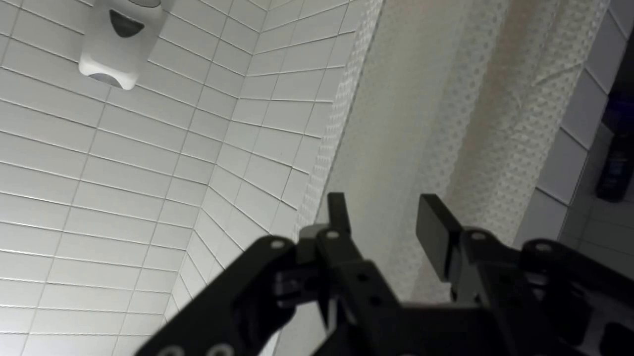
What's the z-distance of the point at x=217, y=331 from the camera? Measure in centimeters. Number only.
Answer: 8
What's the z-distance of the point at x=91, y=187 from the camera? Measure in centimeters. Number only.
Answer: 94
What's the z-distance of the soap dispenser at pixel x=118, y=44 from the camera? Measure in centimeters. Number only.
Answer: 78
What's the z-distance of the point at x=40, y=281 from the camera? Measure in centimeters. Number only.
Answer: 93
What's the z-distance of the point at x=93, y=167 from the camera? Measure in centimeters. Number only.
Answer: 93
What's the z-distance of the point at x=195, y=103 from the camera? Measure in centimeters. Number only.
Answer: 105
